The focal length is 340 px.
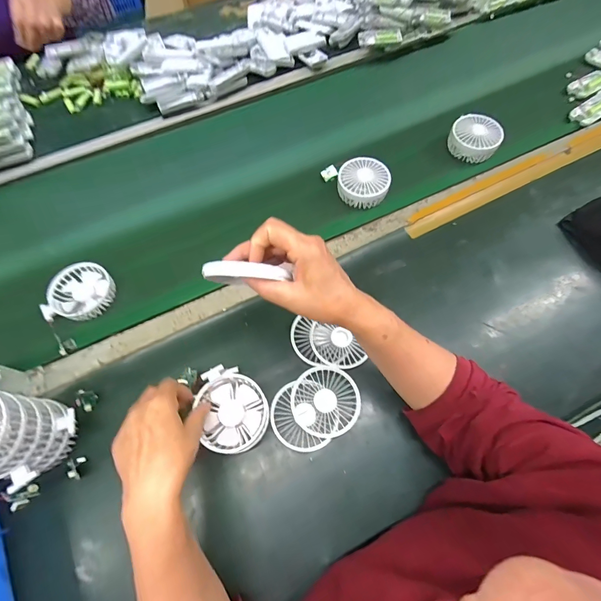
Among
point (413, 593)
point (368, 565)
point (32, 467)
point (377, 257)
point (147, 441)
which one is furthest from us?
point (377, 257)

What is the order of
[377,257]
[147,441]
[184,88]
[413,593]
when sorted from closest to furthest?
[413,593]
[147,441]
[377,257]
[184,88]

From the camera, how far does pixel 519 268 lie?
1.759 feet

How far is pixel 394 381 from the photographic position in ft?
1.283

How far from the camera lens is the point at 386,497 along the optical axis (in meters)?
0.408

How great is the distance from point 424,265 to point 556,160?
31.7 centimetres

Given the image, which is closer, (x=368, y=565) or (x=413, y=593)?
(x=413, y=593)

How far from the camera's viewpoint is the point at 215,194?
718mm

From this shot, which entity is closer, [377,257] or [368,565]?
[368,565]

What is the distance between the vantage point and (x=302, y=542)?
1.301 feet

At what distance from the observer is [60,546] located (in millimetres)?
411

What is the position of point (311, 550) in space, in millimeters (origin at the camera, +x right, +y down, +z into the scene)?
(13, 287, 392)

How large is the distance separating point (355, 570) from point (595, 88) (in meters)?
0.858

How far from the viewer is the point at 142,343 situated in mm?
500

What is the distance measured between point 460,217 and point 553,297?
18.3cm

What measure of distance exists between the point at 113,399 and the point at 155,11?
55.16 inches

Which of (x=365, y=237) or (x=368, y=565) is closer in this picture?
(x=368, y=565)

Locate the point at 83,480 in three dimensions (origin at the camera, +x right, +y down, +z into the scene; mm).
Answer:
(-280, 233, 442)

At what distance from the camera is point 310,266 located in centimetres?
30.4

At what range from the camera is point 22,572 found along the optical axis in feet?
1.287

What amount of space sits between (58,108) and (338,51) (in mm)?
611

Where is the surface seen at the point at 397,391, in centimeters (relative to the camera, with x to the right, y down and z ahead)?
(11.4, 10.7, 40.2)

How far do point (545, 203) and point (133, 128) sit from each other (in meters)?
0.775
